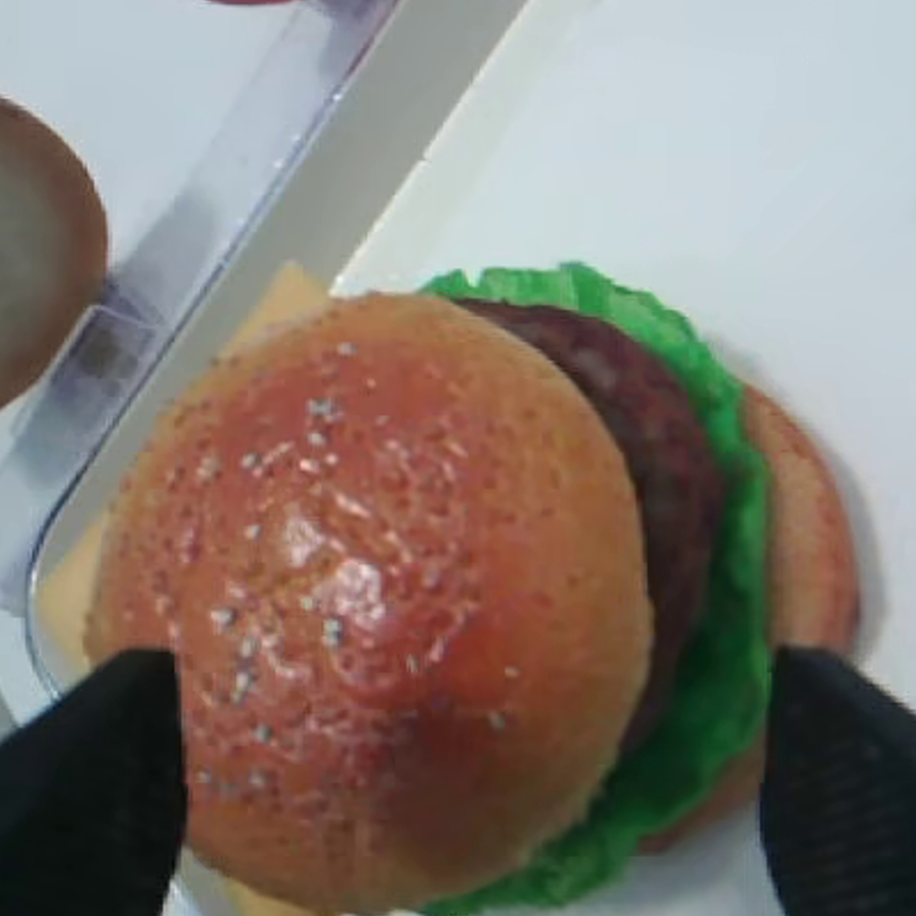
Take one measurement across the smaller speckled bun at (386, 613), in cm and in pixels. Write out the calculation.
Actual size ~ 7.8 cm
Endpoints: (246, 351), (520, 863)
Apparent size = sqrt((520 - 246)**2 + (863 - 351)**2) = 581 px
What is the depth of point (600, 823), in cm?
18.2
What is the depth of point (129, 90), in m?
0.341
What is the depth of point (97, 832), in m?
0.097
